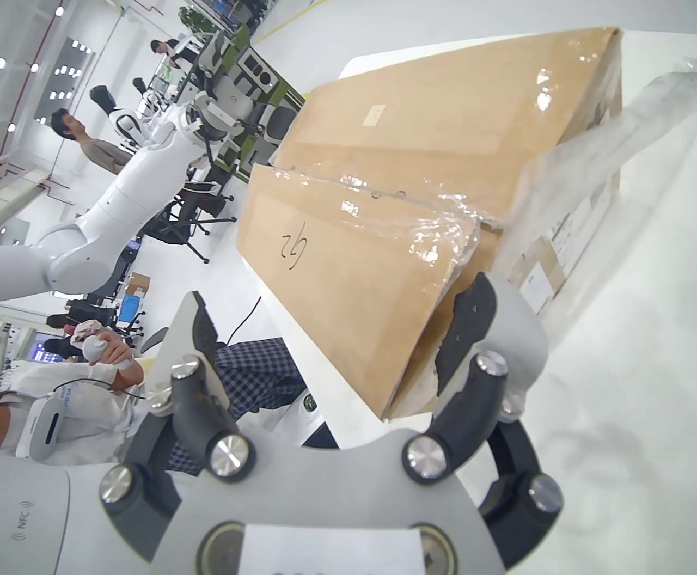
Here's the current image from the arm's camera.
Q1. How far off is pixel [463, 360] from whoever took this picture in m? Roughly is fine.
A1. 0.08 meters

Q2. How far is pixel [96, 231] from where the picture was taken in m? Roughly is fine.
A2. 0.43 meters

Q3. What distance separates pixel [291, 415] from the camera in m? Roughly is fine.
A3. 0.78 meters

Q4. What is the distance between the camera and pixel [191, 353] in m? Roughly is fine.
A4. 0.08 meters

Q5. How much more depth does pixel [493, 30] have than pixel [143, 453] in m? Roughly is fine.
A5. 1.03 meters

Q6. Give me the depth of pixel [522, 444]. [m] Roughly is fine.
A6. 0.07 meters

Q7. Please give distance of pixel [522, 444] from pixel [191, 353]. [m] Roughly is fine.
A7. 0.10 meters

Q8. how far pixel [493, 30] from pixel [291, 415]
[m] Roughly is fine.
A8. 1.82 meters

